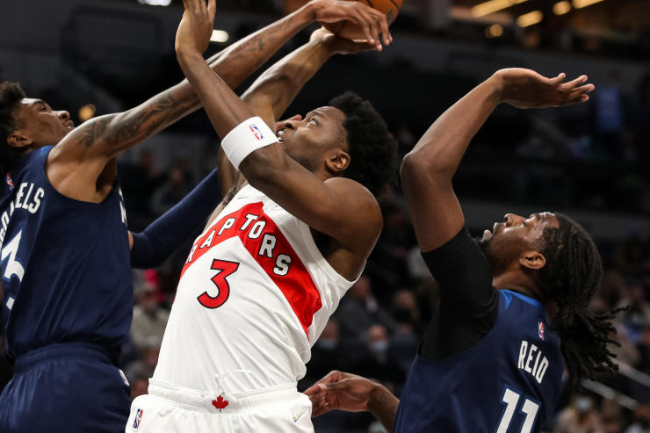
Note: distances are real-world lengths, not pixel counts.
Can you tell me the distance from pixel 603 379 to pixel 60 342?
10840mm

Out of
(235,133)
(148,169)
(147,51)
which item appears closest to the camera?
(235,133)

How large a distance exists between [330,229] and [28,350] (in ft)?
4.24

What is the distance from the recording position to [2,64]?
17.2 meters

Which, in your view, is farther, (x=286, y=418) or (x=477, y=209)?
(x=477, y=209)

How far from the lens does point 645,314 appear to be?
15895 mm

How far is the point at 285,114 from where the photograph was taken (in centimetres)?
1548

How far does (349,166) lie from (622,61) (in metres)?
19.7

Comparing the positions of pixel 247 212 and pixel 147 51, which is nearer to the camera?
pixel 247 212

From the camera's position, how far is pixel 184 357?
3.38 meters

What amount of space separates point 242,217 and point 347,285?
0.42 metres

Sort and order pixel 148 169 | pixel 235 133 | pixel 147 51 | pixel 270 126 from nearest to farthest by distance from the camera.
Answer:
1. pixel 235 133
2. pixel 270 126
3. pixel 148 169
4. pixel 147 51

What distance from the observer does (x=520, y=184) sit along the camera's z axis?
18407 mm

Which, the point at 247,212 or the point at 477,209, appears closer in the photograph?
the point at 247,212

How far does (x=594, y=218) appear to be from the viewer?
754 inches

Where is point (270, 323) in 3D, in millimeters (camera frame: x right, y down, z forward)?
(-168, 334, 3403)

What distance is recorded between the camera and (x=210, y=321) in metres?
3.37

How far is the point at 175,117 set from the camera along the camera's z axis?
12.8ft

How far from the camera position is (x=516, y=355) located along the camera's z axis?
3.53 m

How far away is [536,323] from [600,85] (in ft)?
62.2

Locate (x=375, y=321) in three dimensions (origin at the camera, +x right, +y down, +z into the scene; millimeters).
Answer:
(600, 1255, 13044)

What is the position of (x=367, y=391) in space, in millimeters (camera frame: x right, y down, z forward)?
(158, 651, 4084)

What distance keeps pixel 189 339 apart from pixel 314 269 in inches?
18.3
